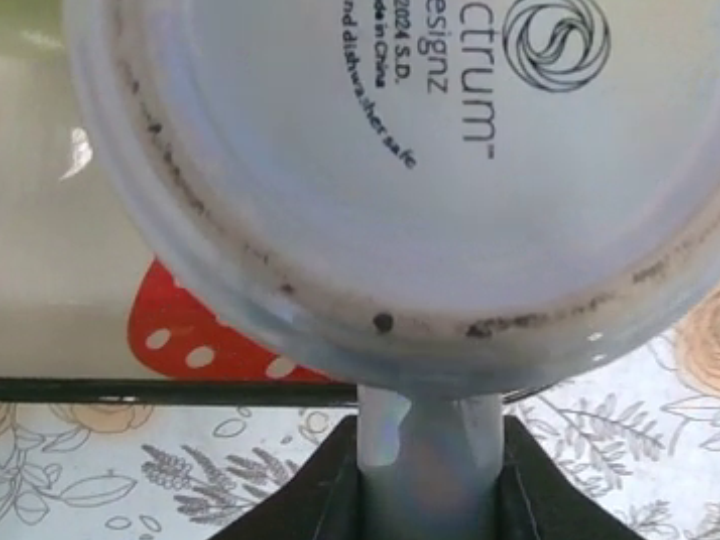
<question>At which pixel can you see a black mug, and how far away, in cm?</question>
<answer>I'd need a view that shows the black mug, and this one doesn't.</answer>
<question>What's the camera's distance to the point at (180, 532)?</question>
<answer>24.5 centimetres</answer>
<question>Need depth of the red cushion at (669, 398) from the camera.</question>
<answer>No red cushion in view, so I can't say.</answer>
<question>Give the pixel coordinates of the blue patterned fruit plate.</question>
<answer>I don't see a blue patterned fruit plate.</answer>
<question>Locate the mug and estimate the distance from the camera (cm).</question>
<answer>(438, 83), 9.1 centimetres</answer>
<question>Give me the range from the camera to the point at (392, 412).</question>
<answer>11.2 centimetres</answer>
